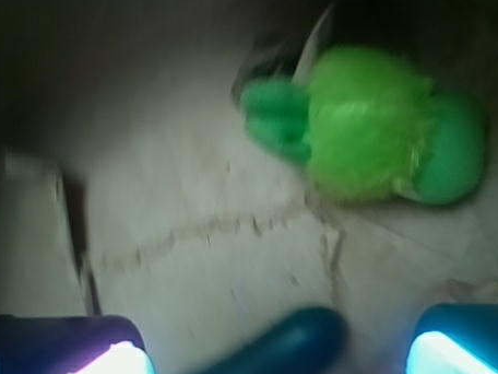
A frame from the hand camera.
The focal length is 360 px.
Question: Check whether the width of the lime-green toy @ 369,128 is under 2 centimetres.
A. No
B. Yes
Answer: A.

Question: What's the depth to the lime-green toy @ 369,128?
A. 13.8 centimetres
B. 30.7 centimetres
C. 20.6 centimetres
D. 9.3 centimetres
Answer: D.

